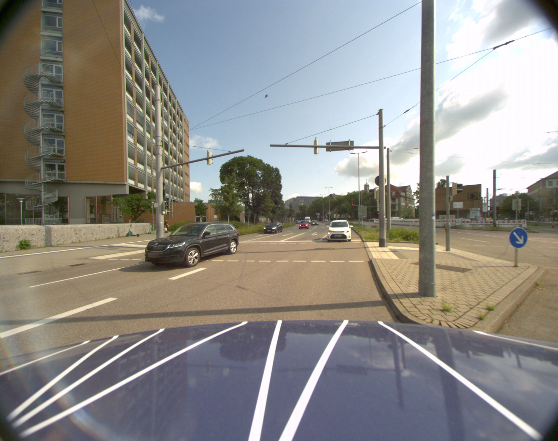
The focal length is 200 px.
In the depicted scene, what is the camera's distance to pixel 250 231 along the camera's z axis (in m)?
24.4

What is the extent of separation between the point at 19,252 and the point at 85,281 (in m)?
10.3

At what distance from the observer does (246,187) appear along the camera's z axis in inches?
2095

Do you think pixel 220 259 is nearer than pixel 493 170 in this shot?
No

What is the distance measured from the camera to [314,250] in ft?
32.8

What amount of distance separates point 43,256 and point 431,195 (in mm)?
54162

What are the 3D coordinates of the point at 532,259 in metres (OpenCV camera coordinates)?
(9.73, 1.42, 7.55)

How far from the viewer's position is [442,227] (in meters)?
26.2

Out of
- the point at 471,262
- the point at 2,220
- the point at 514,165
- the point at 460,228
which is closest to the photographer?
the point at 514,165

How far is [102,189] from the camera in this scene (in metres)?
30.4

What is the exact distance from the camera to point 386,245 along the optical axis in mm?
10985

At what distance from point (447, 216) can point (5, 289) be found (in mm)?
54143

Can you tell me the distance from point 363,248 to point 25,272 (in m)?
14.7

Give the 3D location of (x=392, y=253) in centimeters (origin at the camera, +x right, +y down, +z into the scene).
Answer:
(500, 136, 867)

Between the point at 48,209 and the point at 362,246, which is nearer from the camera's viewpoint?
the point at 362,246

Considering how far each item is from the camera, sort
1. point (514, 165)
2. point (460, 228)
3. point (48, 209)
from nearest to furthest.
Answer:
point (514, 165) → point (460, 228) → point (48, 209)

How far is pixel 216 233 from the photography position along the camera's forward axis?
28.3 feet

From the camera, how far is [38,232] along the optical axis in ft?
40.8

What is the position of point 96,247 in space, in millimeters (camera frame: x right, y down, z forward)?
(-12398, 1673, 13201)

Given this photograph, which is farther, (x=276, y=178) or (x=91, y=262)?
(x=276, y=178)

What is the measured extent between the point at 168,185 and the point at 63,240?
4053 cm

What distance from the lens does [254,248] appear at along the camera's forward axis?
40.3ft

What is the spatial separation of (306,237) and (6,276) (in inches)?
610
